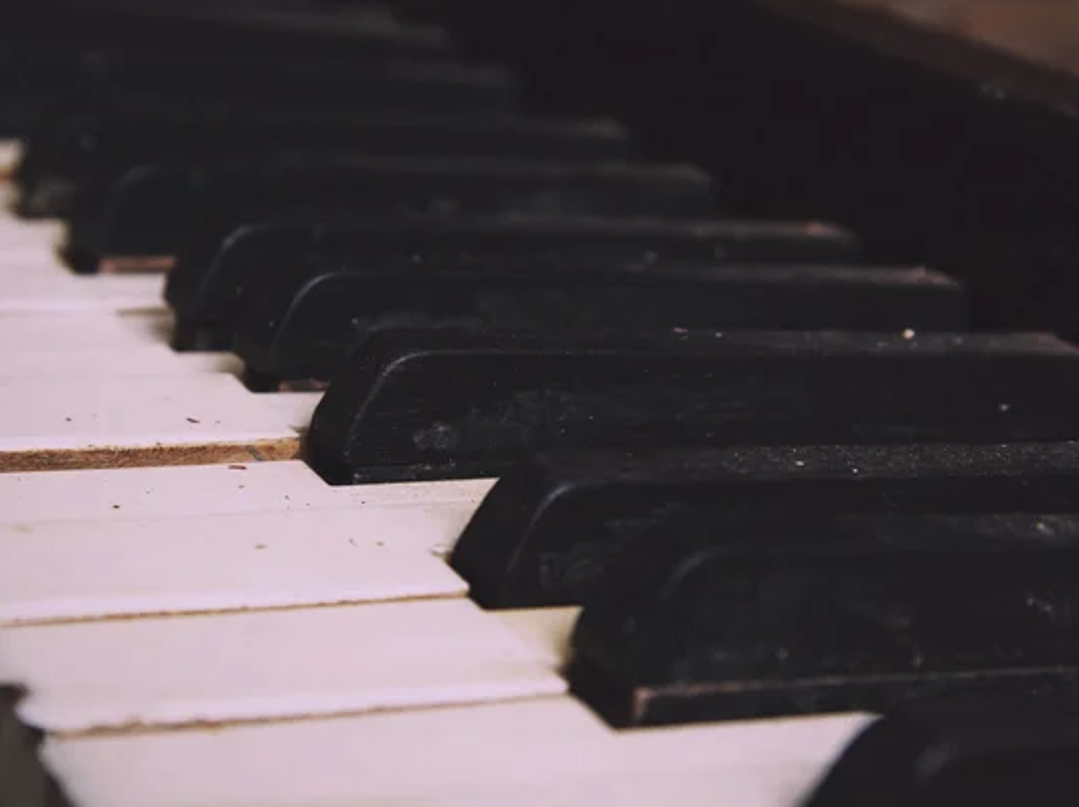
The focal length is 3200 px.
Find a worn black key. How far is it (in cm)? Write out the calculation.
Pixel: (573, 308)
Edge pixels: (245, 320), (956, 290)
Size in pixels = sqrt((956 - 245)^2 + (320 - 290)^2) = 712 px
Actual size ≈ 8.4 cm
Distance from the camera = focal length * actual size / size in pixels = 3200 * 8.4 / 712 = 37.8 cm
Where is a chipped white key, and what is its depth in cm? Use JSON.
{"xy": [243, 672], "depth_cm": 27.9}
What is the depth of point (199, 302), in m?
0.379
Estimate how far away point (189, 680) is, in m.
0.276
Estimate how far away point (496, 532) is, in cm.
30.5
